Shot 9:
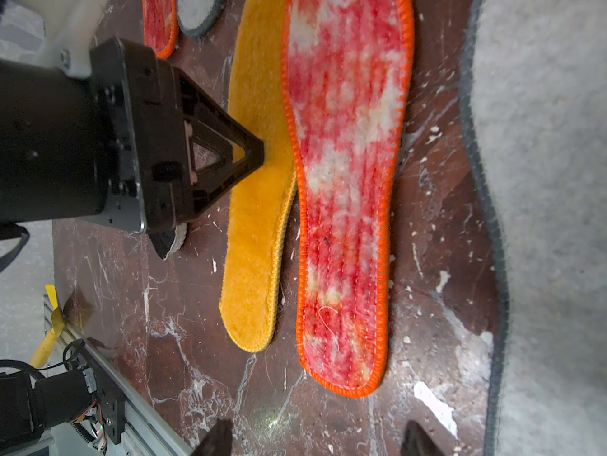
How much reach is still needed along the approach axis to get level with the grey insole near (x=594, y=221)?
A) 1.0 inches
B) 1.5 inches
B) 1.5 inches

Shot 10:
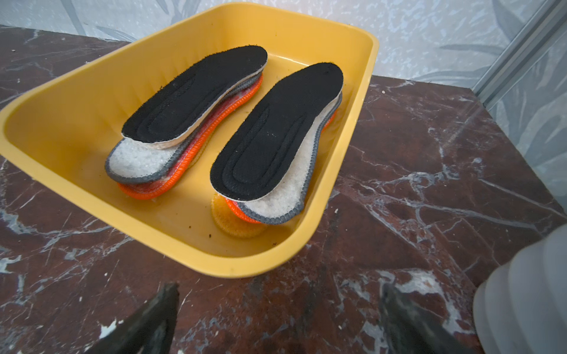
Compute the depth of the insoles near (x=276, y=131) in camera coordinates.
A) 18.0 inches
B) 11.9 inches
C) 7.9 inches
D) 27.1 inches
C) 7.9 inches

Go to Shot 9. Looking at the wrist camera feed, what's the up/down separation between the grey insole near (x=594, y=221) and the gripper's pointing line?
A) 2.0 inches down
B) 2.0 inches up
B) 2.0 inches up

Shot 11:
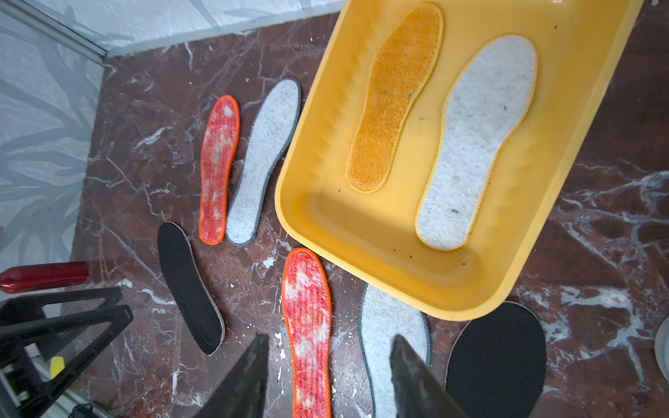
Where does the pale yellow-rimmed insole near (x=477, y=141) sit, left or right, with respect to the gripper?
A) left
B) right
B) right

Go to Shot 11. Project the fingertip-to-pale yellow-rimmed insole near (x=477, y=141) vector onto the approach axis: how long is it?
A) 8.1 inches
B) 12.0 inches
A) 8.1 inches

